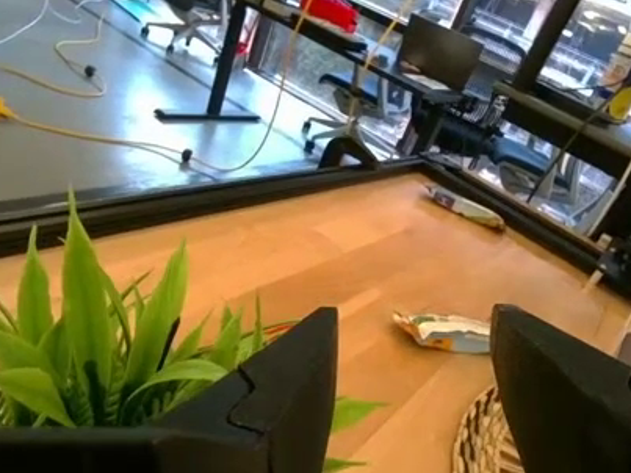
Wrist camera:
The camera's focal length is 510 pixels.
**Question:** If I'm looking through this camera, how far away is the surface at (540, 74)? (Unit: centimetres) A rough figure will do.
**Answer:** 114 cm

**Question:** If I'm looking through this camera, how far away is the potted plant at pixel (86, 340)? (Unit: centimetres) A rough figure will do.
**Answer:** 12 cm

**Question:** If I'm looking through this camera, how far away is the surface at (338, 445)? (Unit: centimetres) A rough figure will do.
**Answer:** 30 cm

**Question:** If I'm looking through this camera, how far away is the surface at (395, 0)? (Unit: centimetres) A rough figure will do.
**Answer:** 363 cm

**Question:** If I'm looking through this camera, how far away is the surface at (587, 301)? (Unit: centimetres) A rough figure will do.
**Answer:** 61 cm

**Question:** If I'm looking through this camera, how far away is the surface at (323, 165)? (Unit: centimetres) A rough figure will do.
**Answer:** 73 cm

**Question:** Distance of the surface at (551, 126) from the lens? (Unit: centimetres) A rough figure will do.
**Answer:** 102 cm

